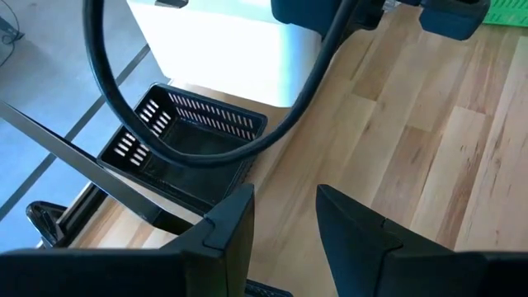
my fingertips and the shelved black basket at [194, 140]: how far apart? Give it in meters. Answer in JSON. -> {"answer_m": 0.26}
